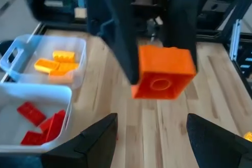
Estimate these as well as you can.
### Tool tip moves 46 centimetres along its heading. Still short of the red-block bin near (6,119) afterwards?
No.

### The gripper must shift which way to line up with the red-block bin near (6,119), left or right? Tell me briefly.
The red-block bin near (6,119) lies to the gripper's left.

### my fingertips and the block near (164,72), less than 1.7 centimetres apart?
No.

